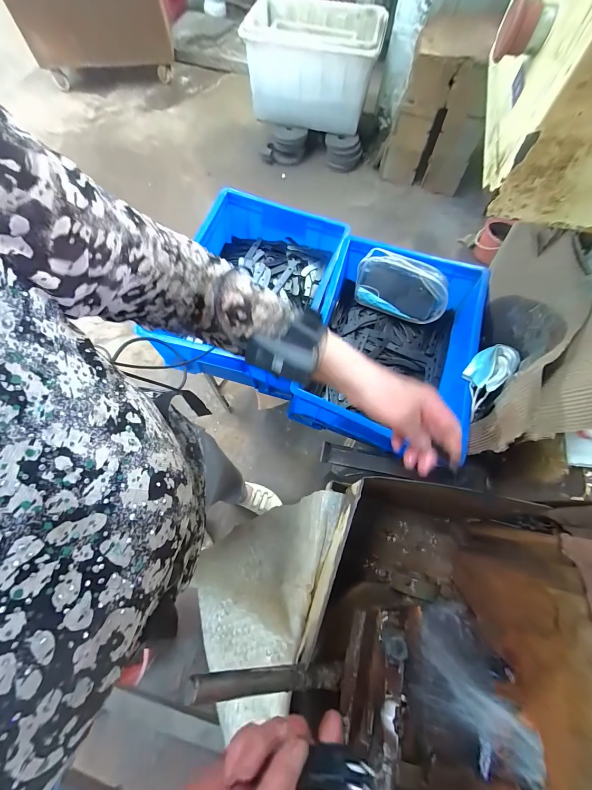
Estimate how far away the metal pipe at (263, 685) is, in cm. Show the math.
Edges: (186, 691), (342, 674)
True size ≈ 15.5 cm
Size in the image = √((342 - 186)² + (691 - 674)²) = 157 px
Focal length ≈ 300 px
Distance = focal length · true size / size in the image = 300 · 15.5 / 157 = 29.6 cm
